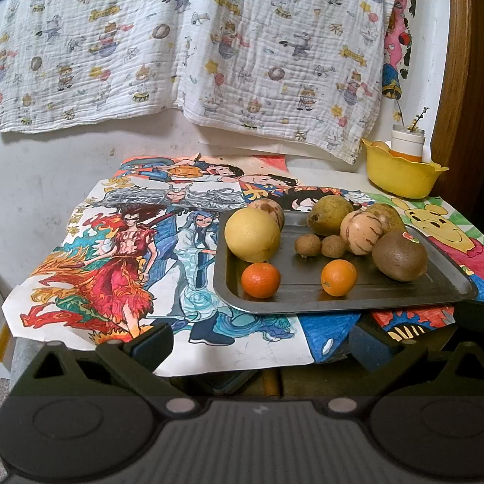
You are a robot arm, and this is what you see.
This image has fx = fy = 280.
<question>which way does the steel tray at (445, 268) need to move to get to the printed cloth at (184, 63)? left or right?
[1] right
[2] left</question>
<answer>[2]</answer>
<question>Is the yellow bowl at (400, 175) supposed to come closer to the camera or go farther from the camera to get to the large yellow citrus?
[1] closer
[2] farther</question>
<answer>[1]</answer>
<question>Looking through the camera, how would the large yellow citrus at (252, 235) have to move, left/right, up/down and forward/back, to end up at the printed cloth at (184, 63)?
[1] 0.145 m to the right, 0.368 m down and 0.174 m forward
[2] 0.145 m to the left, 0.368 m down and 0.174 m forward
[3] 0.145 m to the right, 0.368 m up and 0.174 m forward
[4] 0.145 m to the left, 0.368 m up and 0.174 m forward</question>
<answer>[4]</answer>
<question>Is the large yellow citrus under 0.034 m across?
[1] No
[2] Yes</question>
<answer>[1]</answer>
